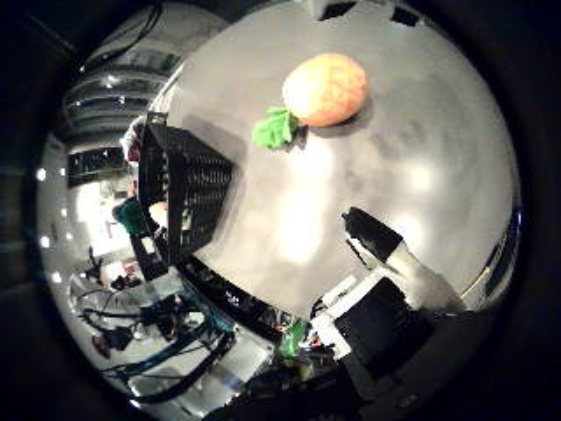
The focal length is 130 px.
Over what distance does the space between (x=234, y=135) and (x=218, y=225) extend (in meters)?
0.223

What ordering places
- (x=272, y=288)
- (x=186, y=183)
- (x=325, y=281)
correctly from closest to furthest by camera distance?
(x=186, y=183)
(x=325, y=281)
(x=272, y=288)

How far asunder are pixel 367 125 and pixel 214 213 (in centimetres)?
34.1

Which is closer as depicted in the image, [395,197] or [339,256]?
[395,197]

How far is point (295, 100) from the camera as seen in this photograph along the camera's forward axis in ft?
0.393

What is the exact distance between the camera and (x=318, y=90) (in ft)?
0.331

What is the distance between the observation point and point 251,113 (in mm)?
229

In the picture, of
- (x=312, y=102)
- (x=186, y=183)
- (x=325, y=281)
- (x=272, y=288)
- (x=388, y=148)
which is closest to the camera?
(x=312, y=102)

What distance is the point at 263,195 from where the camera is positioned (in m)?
0.245

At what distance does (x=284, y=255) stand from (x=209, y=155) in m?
0.245

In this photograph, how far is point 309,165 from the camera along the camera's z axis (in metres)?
0.198

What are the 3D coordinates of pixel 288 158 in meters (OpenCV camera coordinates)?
(0.017, -0.081, 0.211)

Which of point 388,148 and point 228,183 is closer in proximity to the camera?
point 388,148

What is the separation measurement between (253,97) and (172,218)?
27.8 cm

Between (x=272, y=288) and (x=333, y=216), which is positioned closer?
(x=333, y=216)

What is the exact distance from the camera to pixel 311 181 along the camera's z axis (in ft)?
0.659

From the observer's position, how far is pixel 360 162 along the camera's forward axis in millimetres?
162

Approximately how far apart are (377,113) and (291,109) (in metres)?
0.129

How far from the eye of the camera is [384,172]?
0.486 feet

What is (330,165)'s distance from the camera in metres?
0.183

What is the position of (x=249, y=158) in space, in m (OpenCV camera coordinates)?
(-0.056, -0.095, 0.247)

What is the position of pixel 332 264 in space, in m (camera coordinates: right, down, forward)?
(0.091, 0.096, 0.204)

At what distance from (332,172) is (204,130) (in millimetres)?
348
